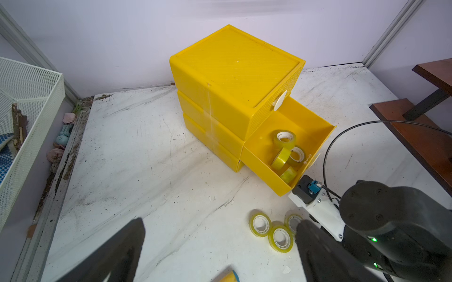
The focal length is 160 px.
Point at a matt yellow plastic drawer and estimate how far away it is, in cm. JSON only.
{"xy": [233, 72], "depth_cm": 29.6}
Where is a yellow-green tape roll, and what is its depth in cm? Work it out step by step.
Location: (259, 220)
Edges: (251, 229), (270, 220)
Apparent size = √((270 − 251)² + (229 − 220)²) = 21 px
Real size ≈ 4.9 cm
Depth = focal length × real size ÷ apparent size = 160 × 4.9 ÷ 21 = 37.3 cm
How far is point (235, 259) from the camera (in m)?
0.33
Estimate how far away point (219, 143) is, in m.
0.38
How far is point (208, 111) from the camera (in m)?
0.33
